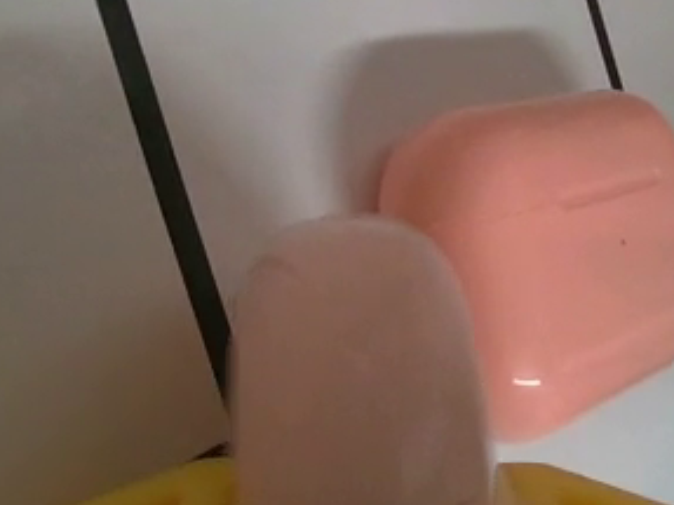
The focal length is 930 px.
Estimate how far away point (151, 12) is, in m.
0.108
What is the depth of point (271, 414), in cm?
7.2
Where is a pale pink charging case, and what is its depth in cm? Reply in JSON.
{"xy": [557, 203], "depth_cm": 12.2}
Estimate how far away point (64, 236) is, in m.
0.097
